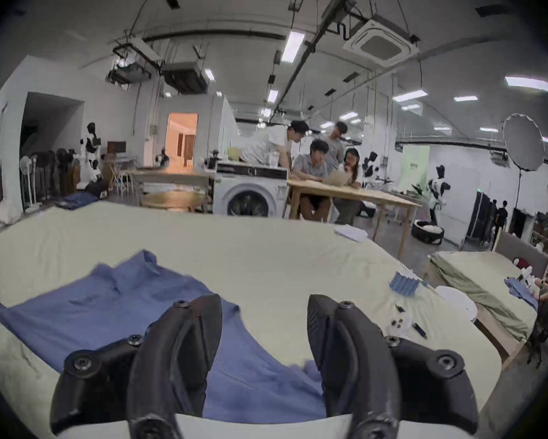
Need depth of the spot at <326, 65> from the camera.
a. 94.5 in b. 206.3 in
b
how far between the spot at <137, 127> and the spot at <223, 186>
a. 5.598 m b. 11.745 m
a
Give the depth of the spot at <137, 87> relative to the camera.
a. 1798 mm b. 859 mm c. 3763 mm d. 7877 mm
c
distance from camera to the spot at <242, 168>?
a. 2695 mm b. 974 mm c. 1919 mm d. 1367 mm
d
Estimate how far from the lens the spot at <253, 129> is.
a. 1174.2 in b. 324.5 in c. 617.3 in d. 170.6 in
b
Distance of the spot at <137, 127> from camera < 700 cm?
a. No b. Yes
b
